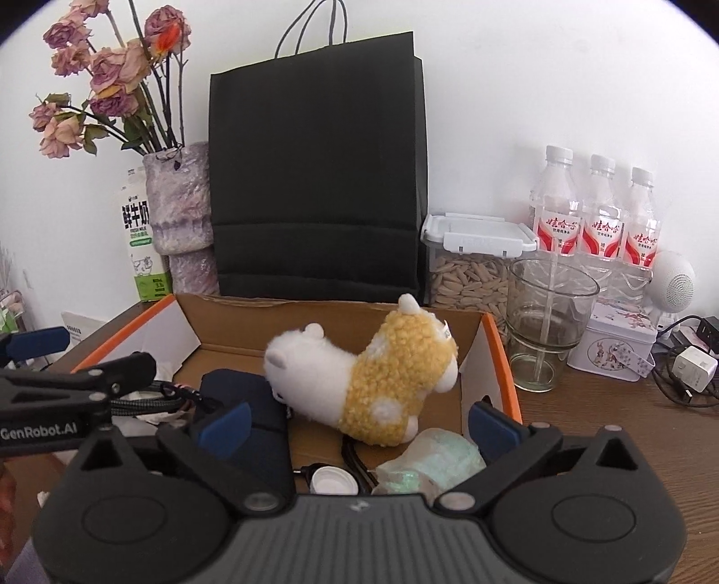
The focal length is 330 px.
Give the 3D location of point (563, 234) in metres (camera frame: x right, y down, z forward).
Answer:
(0.226, -0.101, 0.315)

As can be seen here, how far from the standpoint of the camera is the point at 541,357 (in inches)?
10.79

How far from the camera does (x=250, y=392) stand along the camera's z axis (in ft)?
0.80

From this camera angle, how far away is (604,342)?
28.0 centimetres

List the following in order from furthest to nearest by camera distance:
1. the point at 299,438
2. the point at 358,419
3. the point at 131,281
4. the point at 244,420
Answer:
1. the point at 131,281
2. the point at 299,438
3. the point at 358,419
4. the point at 244,420

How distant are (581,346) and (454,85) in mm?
336

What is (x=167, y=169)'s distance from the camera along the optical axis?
1.133 feet

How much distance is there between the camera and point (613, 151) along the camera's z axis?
290mm

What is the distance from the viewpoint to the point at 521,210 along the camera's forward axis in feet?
1.22

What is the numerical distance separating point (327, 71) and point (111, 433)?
1.137 feet

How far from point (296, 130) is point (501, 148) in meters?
0.24

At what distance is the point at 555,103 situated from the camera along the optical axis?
0.29m

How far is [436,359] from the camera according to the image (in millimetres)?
187

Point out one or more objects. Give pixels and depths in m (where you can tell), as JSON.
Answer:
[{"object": "tin", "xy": [611, 346], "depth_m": 0.278}, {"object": "glass", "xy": [548, 324]}, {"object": "white cap", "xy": [333, 481], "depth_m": 0.195}, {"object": "dark blue pouch", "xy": [252, 400]}, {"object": "seed jar", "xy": [472, 279], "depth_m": 0.322}]

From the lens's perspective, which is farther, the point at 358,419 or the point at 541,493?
the point at 358,419

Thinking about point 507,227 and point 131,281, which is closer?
point 507,227

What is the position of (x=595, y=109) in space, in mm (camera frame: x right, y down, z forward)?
(292, -268, 273)

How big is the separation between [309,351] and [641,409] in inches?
12.78
